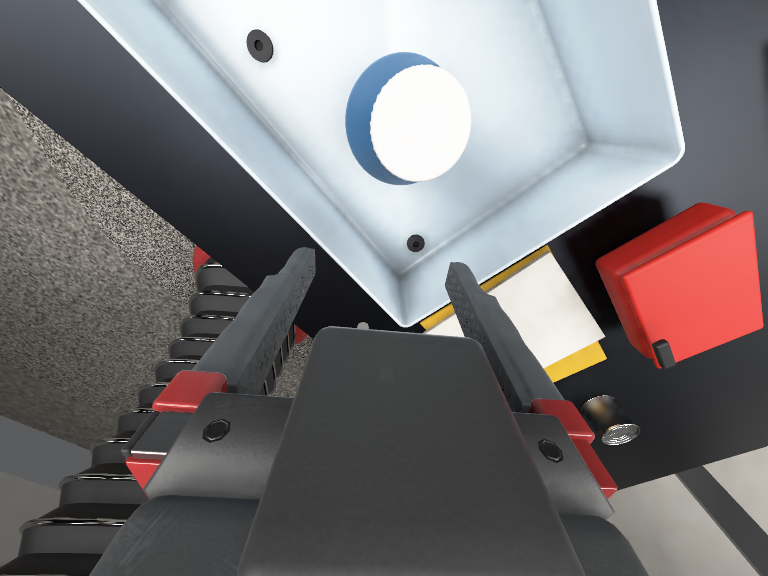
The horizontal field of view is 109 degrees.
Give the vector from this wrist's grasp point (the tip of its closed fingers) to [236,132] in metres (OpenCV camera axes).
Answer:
(-0.115, -0.110, 0.049)

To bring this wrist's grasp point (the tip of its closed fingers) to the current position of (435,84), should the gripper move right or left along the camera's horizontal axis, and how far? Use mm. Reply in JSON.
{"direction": "right", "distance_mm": 17}

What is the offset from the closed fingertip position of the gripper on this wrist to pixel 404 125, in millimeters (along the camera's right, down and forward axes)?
(8, -41, -78)

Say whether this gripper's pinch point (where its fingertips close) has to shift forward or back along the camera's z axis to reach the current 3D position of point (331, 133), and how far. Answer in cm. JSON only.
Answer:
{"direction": "forward", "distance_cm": 11.5}

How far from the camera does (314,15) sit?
0.237 metres

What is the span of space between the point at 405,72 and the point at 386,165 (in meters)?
0.027

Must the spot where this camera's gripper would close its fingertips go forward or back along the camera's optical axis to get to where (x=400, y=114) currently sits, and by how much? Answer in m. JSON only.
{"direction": "back", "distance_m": 0.079}

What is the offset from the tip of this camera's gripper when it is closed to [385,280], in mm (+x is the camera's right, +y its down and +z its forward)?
(3, 4, 146)

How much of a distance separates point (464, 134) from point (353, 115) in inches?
3.28

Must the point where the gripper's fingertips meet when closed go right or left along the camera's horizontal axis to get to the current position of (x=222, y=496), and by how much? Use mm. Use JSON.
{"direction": "left", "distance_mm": 25}

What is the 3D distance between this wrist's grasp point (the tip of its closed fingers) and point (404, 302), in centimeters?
15.0

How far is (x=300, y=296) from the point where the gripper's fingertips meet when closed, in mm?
55

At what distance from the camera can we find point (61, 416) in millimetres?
1872

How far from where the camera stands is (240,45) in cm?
24.6

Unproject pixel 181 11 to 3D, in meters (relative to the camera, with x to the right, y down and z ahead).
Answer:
(-0.173, -0.236, 0.235)

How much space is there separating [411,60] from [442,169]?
0.082 metres

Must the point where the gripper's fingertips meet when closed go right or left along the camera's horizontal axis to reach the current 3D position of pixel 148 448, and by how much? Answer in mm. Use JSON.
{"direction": "left", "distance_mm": 48}

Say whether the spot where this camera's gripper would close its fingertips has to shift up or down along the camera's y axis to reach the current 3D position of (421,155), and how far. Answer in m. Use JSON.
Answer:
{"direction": "up", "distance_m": 0.033}

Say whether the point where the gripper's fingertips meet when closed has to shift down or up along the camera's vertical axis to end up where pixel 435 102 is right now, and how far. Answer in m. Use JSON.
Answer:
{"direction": "up", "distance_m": 0.047}

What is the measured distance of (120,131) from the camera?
0.928 ft
